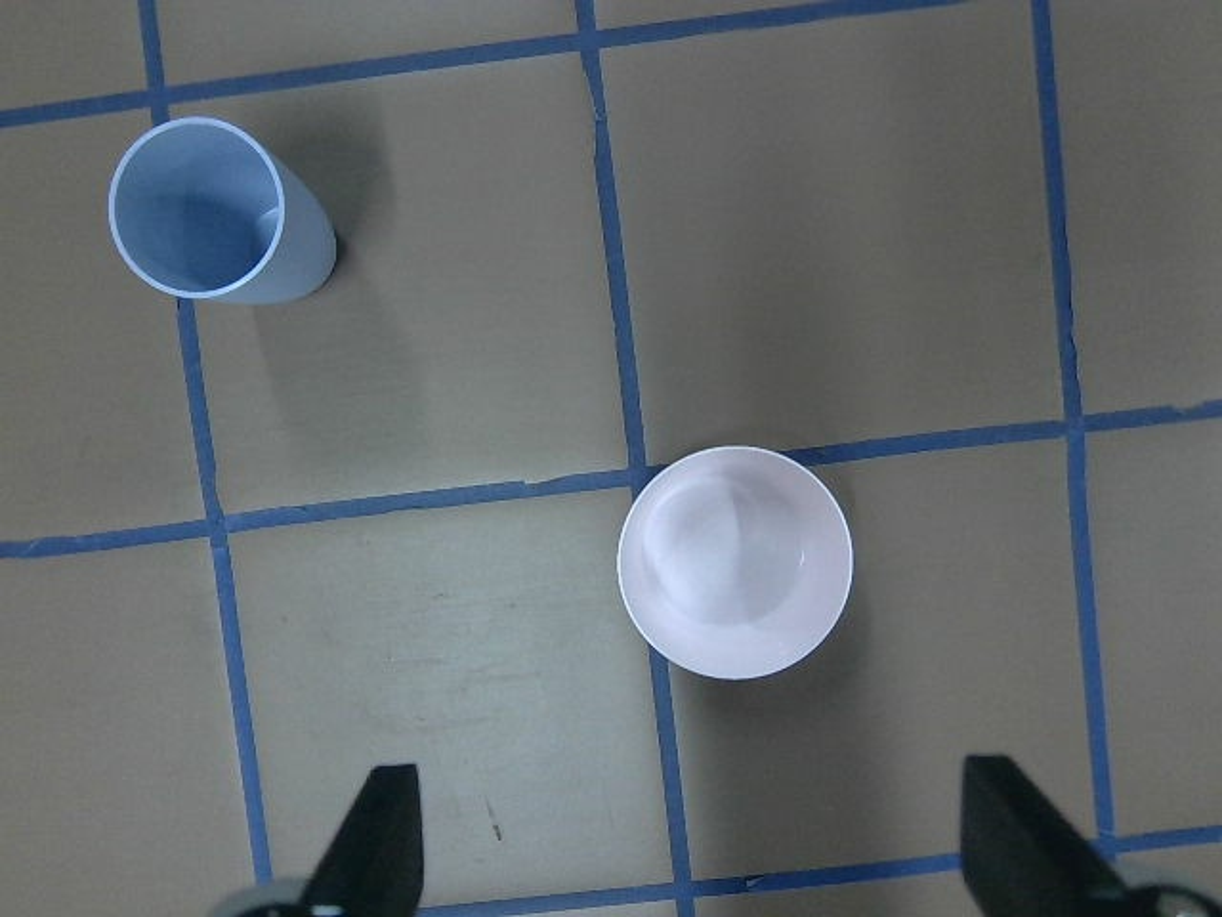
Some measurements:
How far from the camera would you say the pink bowl is?

~49.2 centimeters

How wide does the pink bowl measure?

~12.0 centimeters

